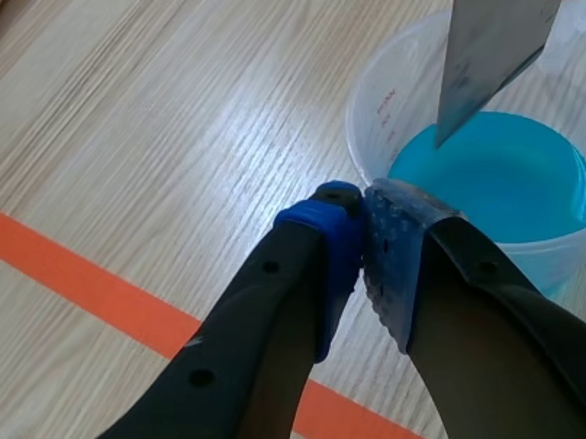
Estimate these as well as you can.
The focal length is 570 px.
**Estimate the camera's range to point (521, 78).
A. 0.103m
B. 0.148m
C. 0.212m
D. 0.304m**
C

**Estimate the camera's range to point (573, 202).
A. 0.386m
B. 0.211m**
B

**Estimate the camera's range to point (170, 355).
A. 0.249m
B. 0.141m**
A

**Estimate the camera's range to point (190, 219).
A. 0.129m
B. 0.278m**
B

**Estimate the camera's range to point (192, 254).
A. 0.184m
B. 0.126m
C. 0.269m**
C

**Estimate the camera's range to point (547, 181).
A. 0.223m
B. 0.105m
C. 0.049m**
A

